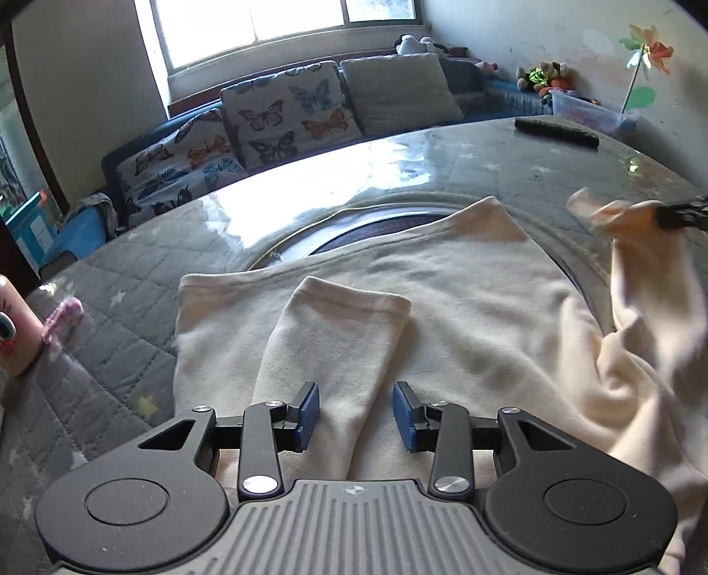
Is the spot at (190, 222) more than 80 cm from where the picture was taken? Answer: No.
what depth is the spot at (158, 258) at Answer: 31.8 cm.
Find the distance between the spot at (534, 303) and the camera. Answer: 19.9 cm.
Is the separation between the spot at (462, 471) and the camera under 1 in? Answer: No.
